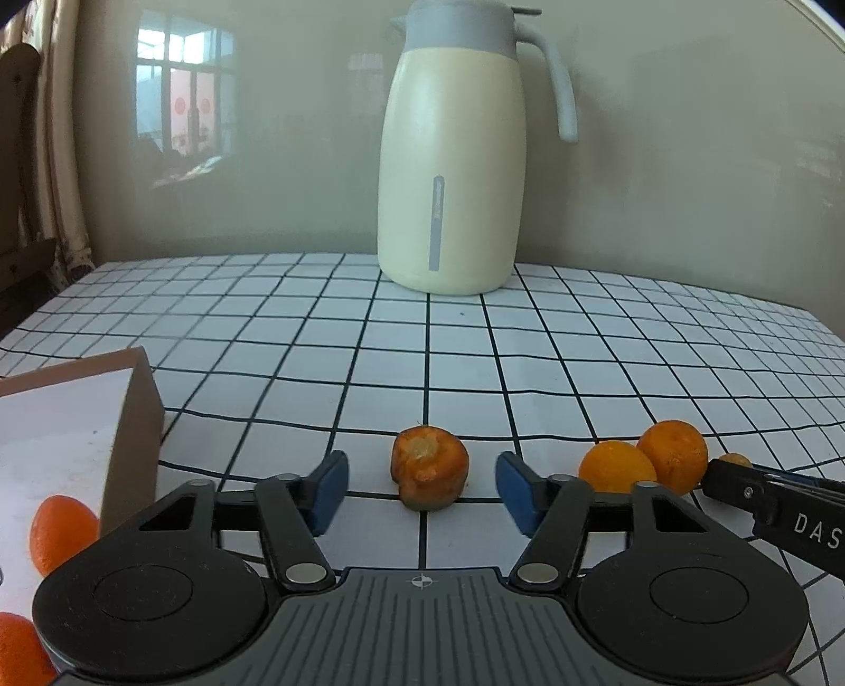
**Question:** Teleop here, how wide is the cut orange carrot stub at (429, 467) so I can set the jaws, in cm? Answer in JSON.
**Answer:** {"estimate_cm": 3.4}

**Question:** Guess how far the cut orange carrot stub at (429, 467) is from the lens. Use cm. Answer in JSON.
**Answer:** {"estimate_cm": 15.7}

